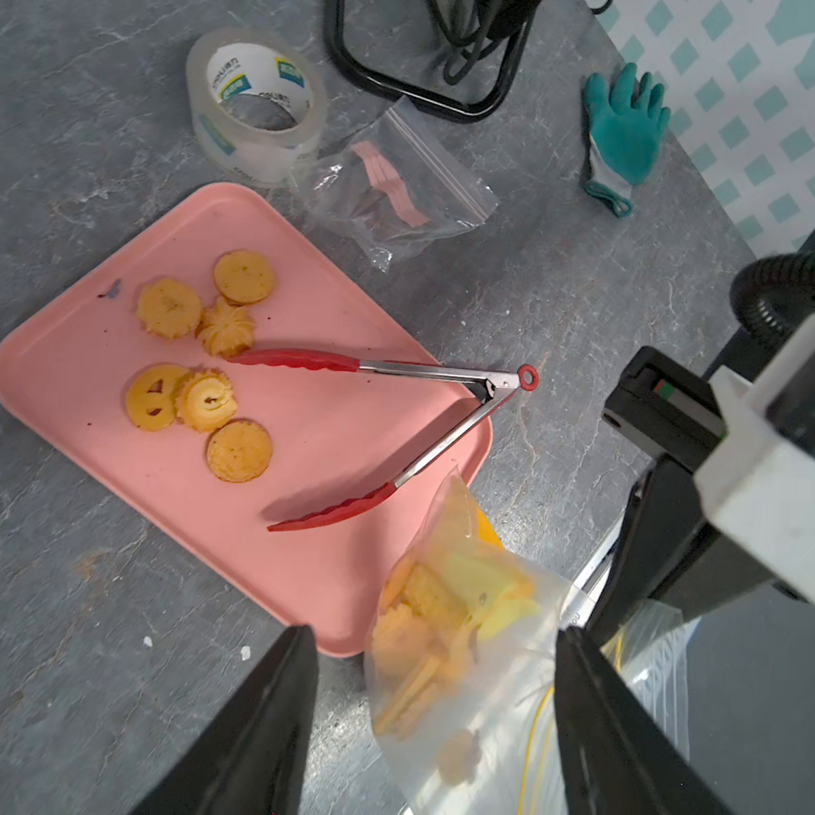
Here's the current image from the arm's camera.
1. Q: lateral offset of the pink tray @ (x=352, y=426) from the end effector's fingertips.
Looks like 6.3 cm left.
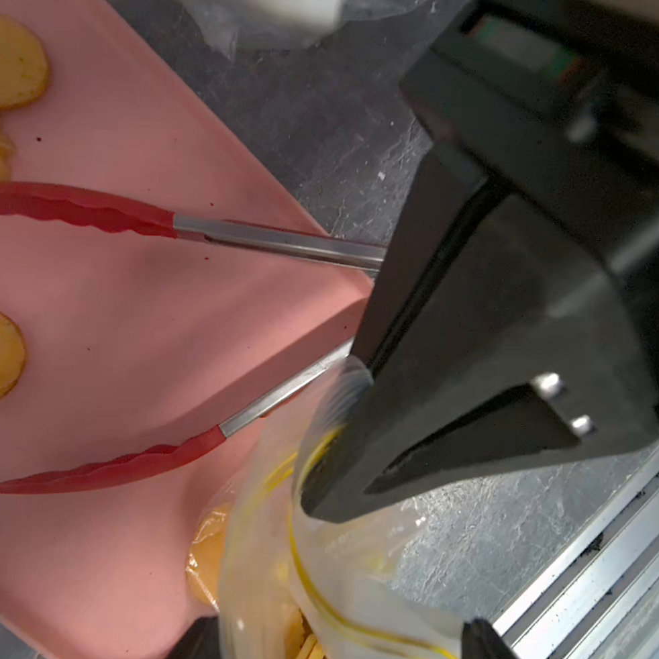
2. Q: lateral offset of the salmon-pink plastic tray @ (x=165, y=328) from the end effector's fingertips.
Looks like 8.5 cm left.
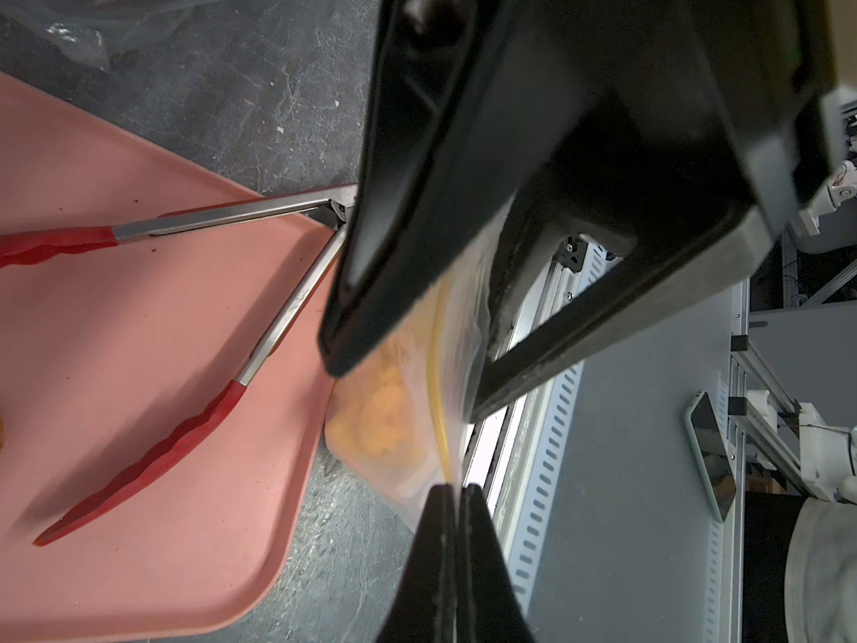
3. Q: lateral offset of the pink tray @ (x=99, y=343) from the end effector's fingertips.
Looks like 18.1 cm left.
